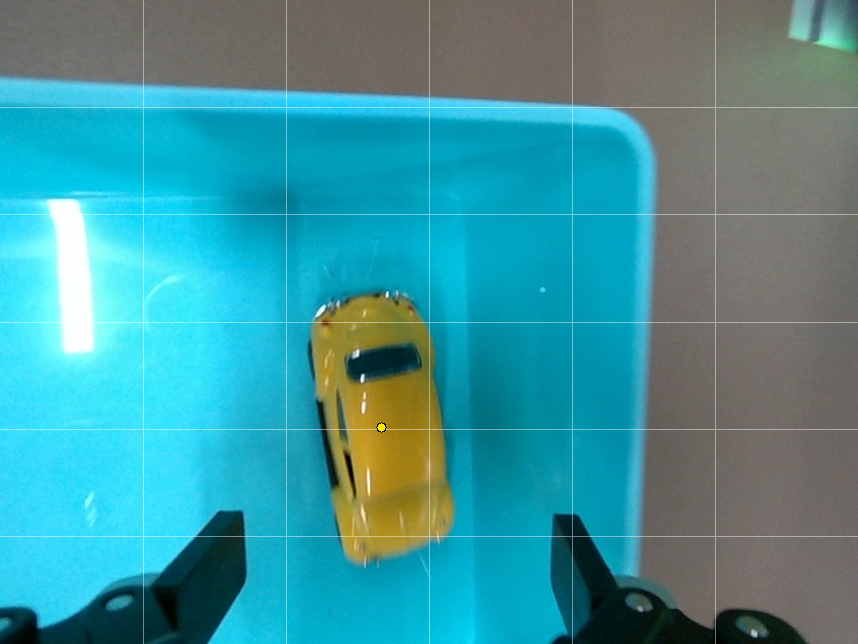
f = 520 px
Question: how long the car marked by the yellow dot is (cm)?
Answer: 9.9 cm

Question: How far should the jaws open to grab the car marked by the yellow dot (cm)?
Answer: 4.5 cm

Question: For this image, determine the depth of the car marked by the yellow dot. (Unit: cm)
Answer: 18.3 cm

